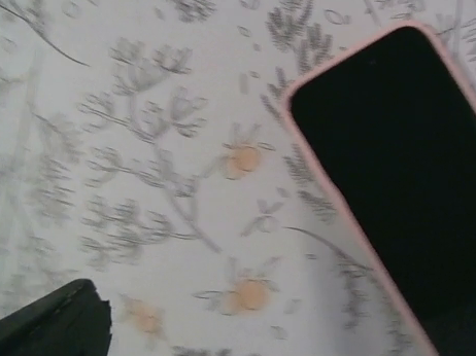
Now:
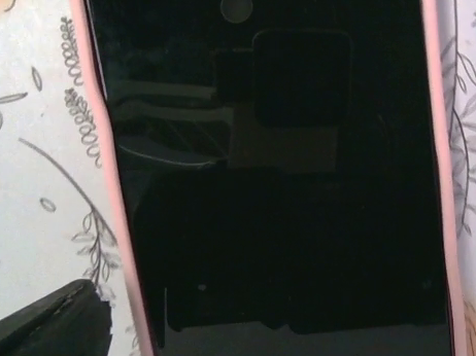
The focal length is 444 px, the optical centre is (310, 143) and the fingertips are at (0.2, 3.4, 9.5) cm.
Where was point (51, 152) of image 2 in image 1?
[303, 227]
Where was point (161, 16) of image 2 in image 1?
[337, 134]
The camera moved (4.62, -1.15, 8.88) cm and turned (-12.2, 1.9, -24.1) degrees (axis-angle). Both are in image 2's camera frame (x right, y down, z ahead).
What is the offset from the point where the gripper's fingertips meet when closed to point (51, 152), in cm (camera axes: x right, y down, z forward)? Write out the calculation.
In image 1: (303, 227)
Lens distortion: small
Corrected for the turn = (303, 227) rotated by (12.2, -1.9, 24.1) degrees = (275, 121)
Parallax in x = 275 − 51 = 224 px
Pixels from centre = 275 − 310 = -35 px
Depth = (focal length × move right − pixels from centre × move ahead) / parallax = (444 × 4.62 − (-35) × 8.88) / 224 = (2051.28 − (-310.8)) / 224 = 2362.08 / 224 = 10.5 cm
Right of the camera = (x − centre x) × depth / focal length = (51 − 310) × 10.5 / 444 = -6.1 cm
Down from the camera = (y − centre y) × depth / focal length = (152 − 143) × 10.5 / 444 = 0.2 cm
From the fingertips = (right, down, depth) − fingertips = (-6.1, 0.2, 10.5) − (0.2, 3.4, 9.5) = (-6.3, -3.2, 1.0) cm
Between the fingers? no
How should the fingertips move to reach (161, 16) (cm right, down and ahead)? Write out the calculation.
In image 1: (337, 134)
Lens distortion: small
Corrected for the turn = (337, 134) rotated by (12.2, -1.9, 24.1) degrees = (344, 50)
Parallax in x = 344 − 161 = 183 px
Pixels from centre = 344 − 310 = 34 px
Depth = (focal length × move right − pixels from centre × move ahead) / parallax = (444 × 4.62 − 34 × 8.88) / 183 = (2051.28 − 301.92) / 183 = 1749.36 / 183 = 9.6 cm
Right of the camera = (x − centre x) × depth / focal length = (161 − 310) × 9.6 / 444 = -3.2 cm
Down from the camera = (y − centre y) × depth / focal length = (16 − 143) × 9.6 / 444 = -2.7 cm
From the fingertips = (right, down, depth) − fingertips = (-3.2, -2.7, 9.6) − (0.2, 3.4, 9.5) = (-3.4, -6.1, 0.1) cm
Between the fingers? no
